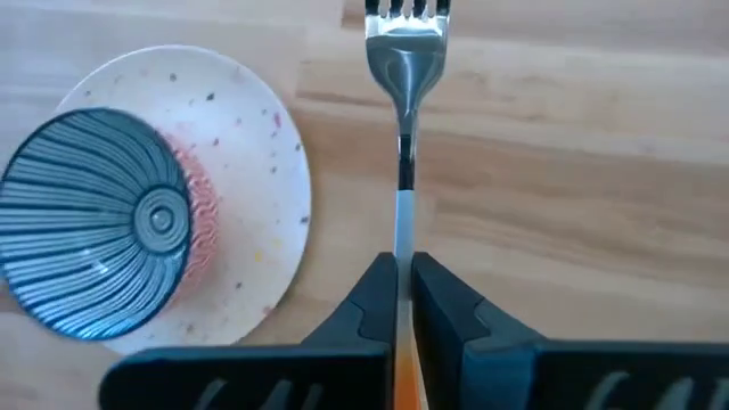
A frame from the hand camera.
how far the spot at pixel 480,327 from the spot at pixel 379,210
[cm] A rough figure will do. Say it as you would aloud.
seventeen centimetres
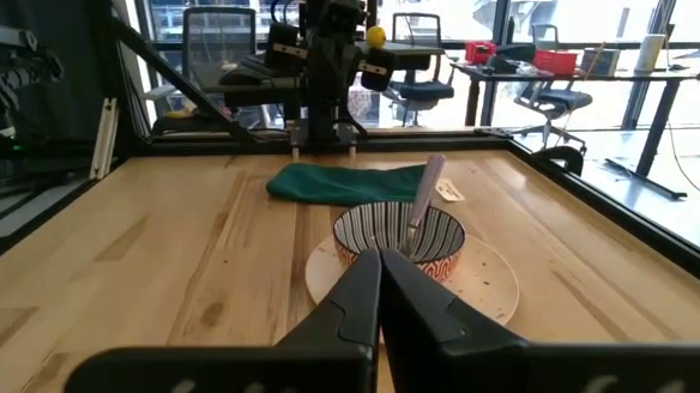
how far the spot at pixel 281,134 from the spot at pixel 649,183
[cm] A rough figure will do. Say it as you would aloud.
three hundred twenty centimetres
